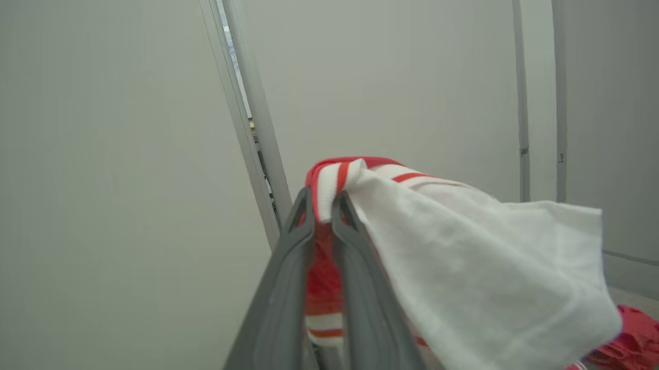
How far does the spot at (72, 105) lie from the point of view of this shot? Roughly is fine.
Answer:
37 centimeters
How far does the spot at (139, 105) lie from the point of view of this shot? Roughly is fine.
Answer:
41 centimeters
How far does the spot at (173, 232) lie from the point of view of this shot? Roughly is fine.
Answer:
46 centimeters
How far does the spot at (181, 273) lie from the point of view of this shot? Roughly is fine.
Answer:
48 centimeters
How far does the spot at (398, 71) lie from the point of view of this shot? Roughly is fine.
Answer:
62 centimeters
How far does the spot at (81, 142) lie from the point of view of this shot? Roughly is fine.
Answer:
38 centimeters
